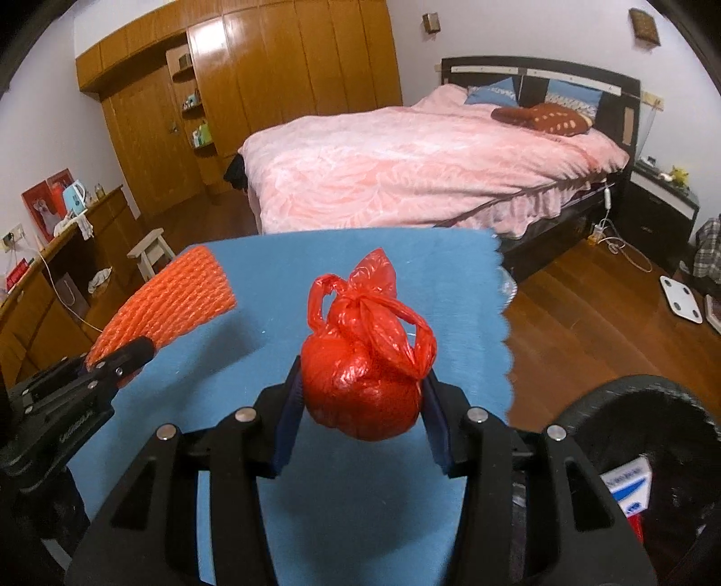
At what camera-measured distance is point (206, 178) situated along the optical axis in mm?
2606

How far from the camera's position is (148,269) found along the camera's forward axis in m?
1.395

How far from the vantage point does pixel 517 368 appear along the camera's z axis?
0.718m

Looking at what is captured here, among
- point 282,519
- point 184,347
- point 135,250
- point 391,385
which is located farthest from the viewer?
point 135,250

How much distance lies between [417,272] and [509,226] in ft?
1.962

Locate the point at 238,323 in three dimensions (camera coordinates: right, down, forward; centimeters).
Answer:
(-14.8, 3.3, 30.8)

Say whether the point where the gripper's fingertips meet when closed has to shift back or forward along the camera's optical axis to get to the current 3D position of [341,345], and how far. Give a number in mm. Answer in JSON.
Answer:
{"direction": "back", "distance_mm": 28}

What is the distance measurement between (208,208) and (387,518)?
2890mm

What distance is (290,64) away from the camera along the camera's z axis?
2.074 metres

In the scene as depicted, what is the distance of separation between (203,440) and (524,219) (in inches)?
37.08

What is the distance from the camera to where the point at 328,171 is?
1.958 feet

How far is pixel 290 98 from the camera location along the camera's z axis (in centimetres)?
233.3

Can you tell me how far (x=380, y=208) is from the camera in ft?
1.874

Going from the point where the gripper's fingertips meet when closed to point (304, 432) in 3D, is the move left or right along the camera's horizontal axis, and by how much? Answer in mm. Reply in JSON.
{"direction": "left", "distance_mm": 48}

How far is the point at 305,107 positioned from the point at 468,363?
10.398 ft

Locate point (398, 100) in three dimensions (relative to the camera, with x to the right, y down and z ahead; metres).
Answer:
(0.459, -2.463, 2.828)

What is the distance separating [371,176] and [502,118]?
3.795 feet

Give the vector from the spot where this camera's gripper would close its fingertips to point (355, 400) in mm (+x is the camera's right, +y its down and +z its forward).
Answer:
(-3, -1, -38)

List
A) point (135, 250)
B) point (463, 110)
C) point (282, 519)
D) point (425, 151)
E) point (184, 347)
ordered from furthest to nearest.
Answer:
point (463, 110), point (135, 250), point (425, 151), point (184, 347), point (282, 519)

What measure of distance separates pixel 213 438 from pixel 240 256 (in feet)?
1.354

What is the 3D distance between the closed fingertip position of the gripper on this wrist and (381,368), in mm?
36

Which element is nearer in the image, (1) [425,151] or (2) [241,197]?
(1) [425,151]

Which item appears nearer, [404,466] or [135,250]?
[404,466]

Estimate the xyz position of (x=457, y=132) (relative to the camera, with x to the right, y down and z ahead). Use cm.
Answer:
(35.8, -61.7, 86.6)

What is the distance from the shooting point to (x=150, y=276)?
4.667 ft

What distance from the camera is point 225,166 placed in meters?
2.478

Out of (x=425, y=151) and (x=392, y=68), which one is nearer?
(x=425, y=151)
